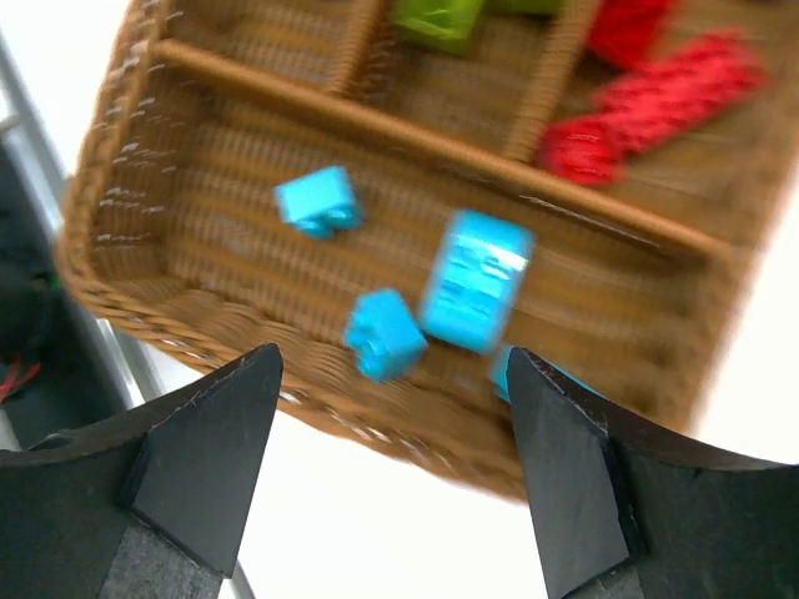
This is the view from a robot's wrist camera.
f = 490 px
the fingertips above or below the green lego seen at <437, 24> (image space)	below
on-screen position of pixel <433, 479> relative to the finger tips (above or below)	below
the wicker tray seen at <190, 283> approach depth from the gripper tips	9.4 cm
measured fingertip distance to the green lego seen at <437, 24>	17.0 cm
